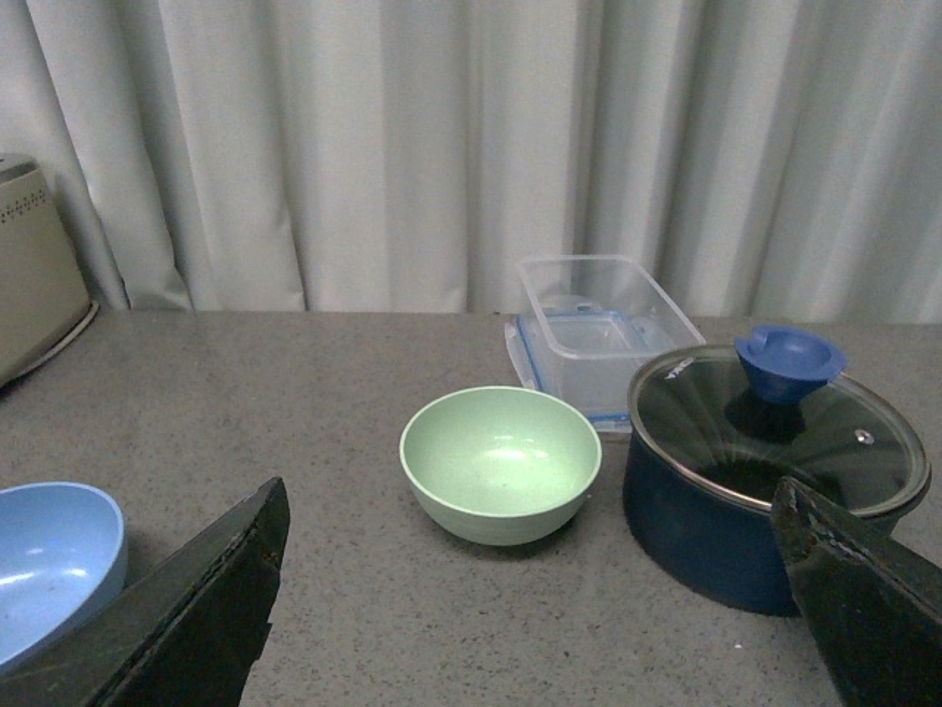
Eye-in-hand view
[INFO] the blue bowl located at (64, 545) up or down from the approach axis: Down.
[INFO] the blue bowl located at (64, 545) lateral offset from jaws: Left by 0.275 m.
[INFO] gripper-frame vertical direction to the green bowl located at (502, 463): Down.
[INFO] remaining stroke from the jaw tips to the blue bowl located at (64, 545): 0.191 m.
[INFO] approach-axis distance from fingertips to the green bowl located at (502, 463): 0.279 m.
